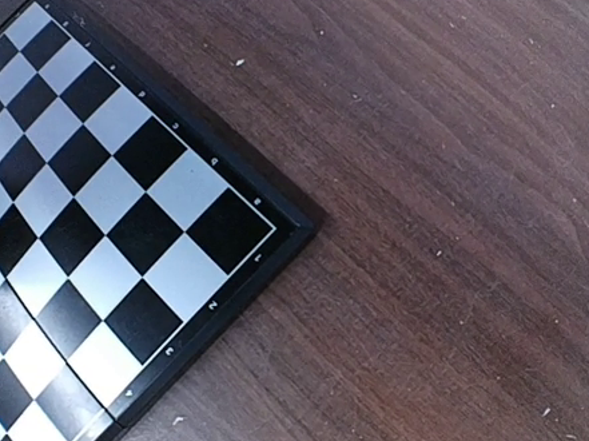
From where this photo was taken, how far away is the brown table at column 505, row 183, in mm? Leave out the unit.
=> 233
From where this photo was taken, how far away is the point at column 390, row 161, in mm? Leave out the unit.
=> 241
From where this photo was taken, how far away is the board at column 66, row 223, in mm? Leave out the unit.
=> 228
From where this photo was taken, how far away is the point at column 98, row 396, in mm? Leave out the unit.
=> 206
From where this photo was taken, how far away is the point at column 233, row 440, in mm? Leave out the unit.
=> 212
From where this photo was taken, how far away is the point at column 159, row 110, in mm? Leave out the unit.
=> 239
